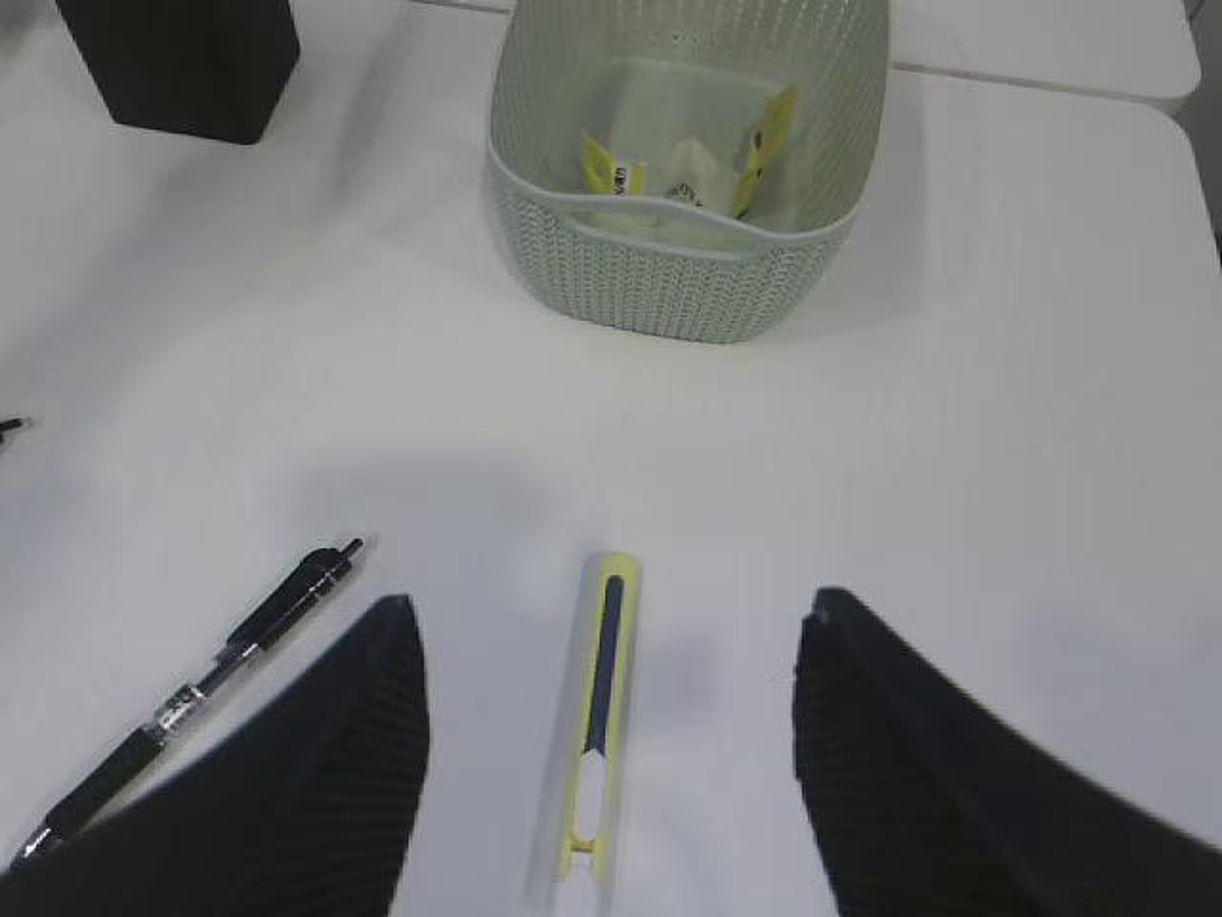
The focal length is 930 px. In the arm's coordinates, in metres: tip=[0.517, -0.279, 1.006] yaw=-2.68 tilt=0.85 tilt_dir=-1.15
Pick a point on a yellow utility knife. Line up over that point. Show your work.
Yellow utility knife: pixel (596, 772)
Spot straight below the gripper: (561, 760)
Error right in the picture ≈ 0.012 m
Error up in the picture ≈ -0.005 m
Picture right, in the arm's axes = (cos(yaw), sin(yaw)) = (cos(-2.68), sin(-2.68)) = (-0.895, -0.445)
Picture up, in the arm's axes = (-sin(yaw), cos(yaw)) = (0.445, -0.895)
Move = error right * picture right + error up * picture up = 0.012 * (-0.895, -0.445) + (-0.005) * (0.445, -0.895) = (-0.013, -0.001) m
Goal = tip + move = (0.517, -0.279) + (-0.013, -0.001) = (0.504, -0.280) m
Length of the move = sqrt((-0.013)^2 + (-0.001)^2) = 0.013 m
Lined up to begin with (within 0.02 m)? 0.013 < 0.02, so yes
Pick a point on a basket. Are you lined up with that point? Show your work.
Basket: pixel (652, 266)
Spot straight below the gripper: (561, 760)
Error right in the picture ≈ 0.033 m
Error up in the picture ≈ 0.177 m
Picture right, in the arm's axes = (cos(yaw), sin(yaw)) = (cos(-2.68), sin(-2.68)) = (-0.895, -0.445)
Picture up, in the arm's axes = (-sin(yaw), cos(yaw)) = (0.445, -0.895)
Move = error right * picture right + error up * picture up = 0.033 * (-0.895, -0.445) + 0.177 * (0.445, -0.895) = (0.049, -0.173) m
Goal = tip + move = (0.517, -0.279) + (0.049, -0.173) = (0.566, -0.452) m
Length of the move = sqrt(0.049^2 + (-0.173)^2) = 0.180 m
Lined up (within 0.02 m)? 0.180 >= 0.02, so no
